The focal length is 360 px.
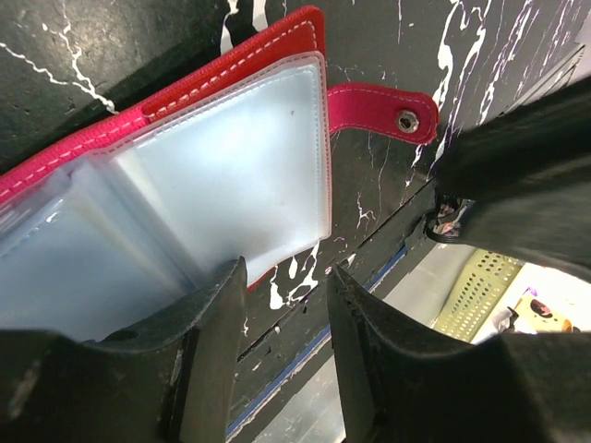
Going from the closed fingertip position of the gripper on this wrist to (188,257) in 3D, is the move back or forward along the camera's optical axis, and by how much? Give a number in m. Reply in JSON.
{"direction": "back", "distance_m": 0.029}

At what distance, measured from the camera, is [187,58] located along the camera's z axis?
9.5 cm

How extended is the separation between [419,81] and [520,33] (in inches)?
6.30

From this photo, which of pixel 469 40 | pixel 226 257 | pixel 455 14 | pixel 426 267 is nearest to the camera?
pixel 226 257

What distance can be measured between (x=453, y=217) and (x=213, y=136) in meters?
0.315

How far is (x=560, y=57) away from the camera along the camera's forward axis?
1.456 feet

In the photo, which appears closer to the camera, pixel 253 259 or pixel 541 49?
pixel 253 259

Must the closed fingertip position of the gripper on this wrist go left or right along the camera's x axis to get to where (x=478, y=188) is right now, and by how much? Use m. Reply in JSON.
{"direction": "right", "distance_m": 0.049}

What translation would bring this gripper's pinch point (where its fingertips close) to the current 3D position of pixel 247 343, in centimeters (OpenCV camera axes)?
(-2.1, 4.7, 4.9)

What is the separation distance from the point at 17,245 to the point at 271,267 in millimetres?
101

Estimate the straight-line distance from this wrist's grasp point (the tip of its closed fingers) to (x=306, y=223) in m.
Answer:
0.021

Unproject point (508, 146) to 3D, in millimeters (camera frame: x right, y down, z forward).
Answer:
(50, -18, 82)

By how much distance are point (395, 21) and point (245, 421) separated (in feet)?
0.836

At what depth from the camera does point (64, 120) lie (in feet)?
0.266

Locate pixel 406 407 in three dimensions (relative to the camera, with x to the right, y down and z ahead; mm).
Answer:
(18, 28, 56)

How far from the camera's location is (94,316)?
0.099m

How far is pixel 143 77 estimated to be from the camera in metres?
0.089

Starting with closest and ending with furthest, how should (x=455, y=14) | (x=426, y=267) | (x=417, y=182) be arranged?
(x=455, y=14) < (x=417, y=182) < (x=426, y=267)

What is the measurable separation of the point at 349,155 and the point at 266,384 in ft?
0.565

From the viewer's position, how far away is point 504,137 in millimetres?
81

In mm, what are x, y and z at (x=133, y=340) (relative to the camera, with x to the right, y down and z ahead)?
(-30, 22, 69)

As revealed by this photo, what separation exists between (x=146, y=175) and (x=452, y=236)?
1.035ft

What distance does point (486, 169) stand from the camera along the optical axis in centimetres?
8.6

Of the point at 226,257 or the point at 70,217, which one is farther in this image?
the point at 226,257

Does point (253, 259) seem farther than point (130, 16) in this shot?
Yes

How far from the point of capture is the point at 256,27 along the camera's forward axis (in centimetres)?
10.6

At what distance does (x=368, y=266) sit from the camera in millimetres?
292
